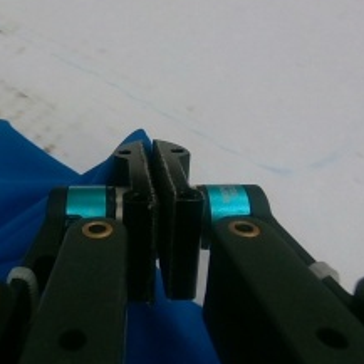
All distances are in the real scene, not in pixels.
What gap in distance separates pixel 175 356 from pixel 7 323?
7.9 centimetres

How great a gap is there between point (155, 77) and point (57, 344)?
19.6 cm

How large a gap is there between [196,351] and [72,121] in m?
0.136

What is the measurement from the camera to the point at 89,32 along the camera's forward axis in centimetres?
24.6

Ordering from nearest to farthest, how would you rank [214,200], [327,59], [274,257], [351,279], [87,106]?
1. [274,257]
2. [214,200]
3. [351,279]
4. [87,106]
5. [327,59]

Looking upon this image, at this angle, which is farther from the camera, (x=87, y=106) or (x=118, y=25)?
(x=118, y=25)

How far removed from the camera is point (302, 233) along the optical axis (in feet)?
0.562

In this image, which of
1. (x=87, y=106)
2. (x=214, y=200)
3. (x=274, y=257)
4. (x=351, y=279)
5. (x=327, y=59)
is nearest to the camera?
(x=274, y=257)

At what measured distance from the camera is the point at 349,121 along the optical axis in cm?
21.2

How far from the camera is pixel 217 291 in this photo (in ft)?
0.251

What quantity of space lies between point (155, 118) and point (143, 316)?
0.373ft

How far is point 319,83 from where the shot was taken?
22.8 centimetres

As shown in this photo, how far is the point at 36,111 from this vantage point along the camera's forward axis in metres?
0.201

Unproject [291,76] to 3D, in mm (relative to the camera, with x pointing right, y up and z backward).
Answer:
(63, 63, -230)

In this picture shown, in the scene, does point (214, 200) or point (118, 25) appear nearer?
point (214, 200)

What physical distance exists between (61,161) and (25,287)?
129 millimetres

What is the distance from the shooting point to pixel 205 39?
24.7cm

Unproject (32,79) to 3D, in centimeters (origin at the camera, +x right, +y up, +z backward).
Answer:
(-9.4, 6.5, -21.6)

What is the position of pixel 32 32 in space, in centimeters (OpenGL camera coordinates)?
(-10.6, 10.7, -24.4)

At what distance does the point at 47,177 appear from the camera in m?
0.172

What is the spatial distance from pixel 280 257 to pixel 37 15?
0.864ft

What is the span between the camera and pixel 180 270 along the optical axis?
9.1cm

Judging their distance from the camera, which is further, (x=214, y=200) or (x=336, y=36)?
(x=336, y=36)
